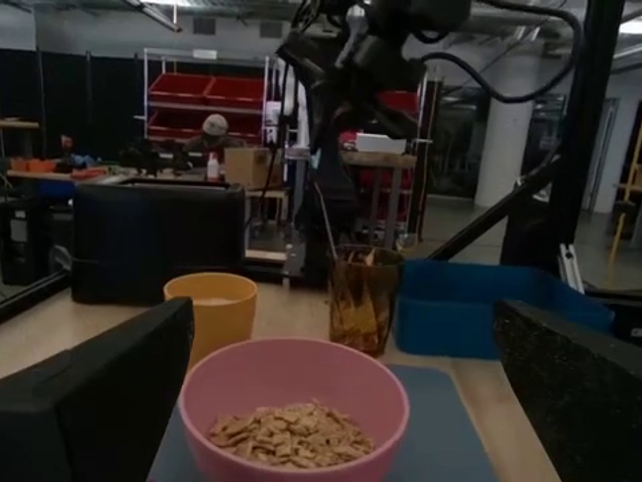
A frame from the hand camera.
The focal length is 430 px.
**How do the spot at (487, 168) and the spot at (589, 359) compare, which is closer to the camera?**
the spot at (589, 359)

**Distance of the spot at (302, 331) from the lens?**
54.5 cm

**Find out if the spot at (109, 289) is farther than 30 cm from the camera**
yes

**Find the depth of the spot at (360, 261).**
51.2 cm

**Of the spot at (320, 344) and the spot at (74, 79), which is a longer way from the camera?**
the spot at (74, 79)

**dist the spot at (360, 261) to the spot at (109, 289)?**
33.1 cm

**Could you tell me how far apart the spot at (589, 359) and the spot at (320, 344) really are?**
29.0 cm

